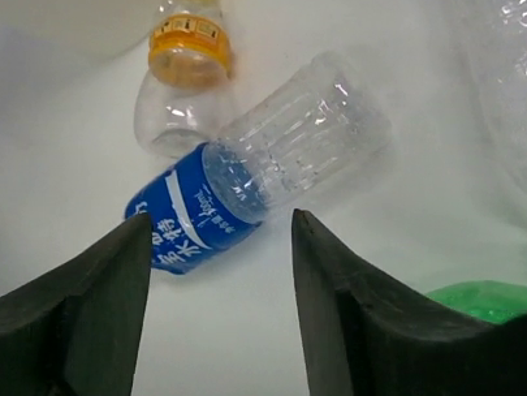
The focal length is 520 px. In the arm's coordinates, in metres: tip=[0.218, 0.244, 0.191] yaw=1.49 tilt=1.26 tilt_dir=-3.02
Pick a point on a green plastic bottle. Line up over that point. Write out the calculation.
Green plastic bottle: pixel (492, 301)
Going straight down, the gripper lands at: (395, 275)
Error right in the picture ~ 0.052 m
Error up in the picture ~ -0.017 m
Picture right, in the arm's axes = (cos(yaw), sin(yaw)) = (cos(1.49), sin(1.49)) = (0.081, 0.997)
Picture up, in the arm's axes = (-sin(yaw), cos(yaw)) = (-0.997, 0.081)
Move = error right * picture right + error up * picture up = 0.052 * (0.081, 0.997) + (-0.017) * (-0.997, 0.081) = (0.021, 0.050) m
Target = tip + move = (0.218, 0.244) + (0.021, 0.050) = (0.239, 0.294) m
Length of the move = sqrt(0.021**2 + 0.050**2) = 0.054 m
Lined up already (within 0.02 m)? 0.054 >= 0.02, so no
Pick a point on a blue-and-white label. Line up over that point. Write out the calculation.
Blue-and-white label: pixel (194, 227)
Going straight down, the gripper lands at: (395, 275)
Error right in the picture ~ -0.093 m
Error up in the picture ~ 0.028 m
Picture right, in the arm's axes = (cos(yaw), sin(yaw)) = (cos(1.49), sin(1.49)) = (0.081, 0.997)
Picture up, in the arm's axes = (-sin(yaw), cos(yaw)) = (-0.997, 0.081)
Move = error right * picture right + error up * picture up = -0.093 * (0.081, 0.997) + 0.028 * (-0.997, 0.081) = (-0.035, -0.090) m
Target = tip + move = (0.218, 0.244) + (-0.035, -0.090) = (0.183, 0.154) m
Length of the move = sqrt((-0.035)**2 + (-0.090)**2) = 0.097 m
Lined up already (within 0.02 m)? 0.097 >= 0.02, so no
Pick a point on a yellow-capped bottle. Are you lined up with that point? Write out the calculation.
Yellow-capped bottle: pixel (182, 106)
Going straight down, the gripper lands at: (395, 275)
Error right in the picture ~ -0.109 m
Error up in the picture ~ 0.109 m
Picture right, in the arm's axes = (cos(yaw), sin(yaw)) = (cos(1.49), sin(1.49)) = (0.081, 0.997)
Picture up, in the arm's axes = (-sin(yaw), cos(yaw)) = (-0.997, 0.081)
Move = error right * picture right + error up * picture up = -0.109 * (0.081, 0.997) + 0.109 * (-0.997, 0.081) = (-0.118, -0.100) m
Target = tip + move = (0.218, 0.244) + (-0.118, -0.100) = (0.100, 0.144) m
Length of the move = sqrt((-0.118)**2 + (-0.100)**2) = 0.155 m
Lined up (within 0.02 m)? 0.155 >= 0.02, so no
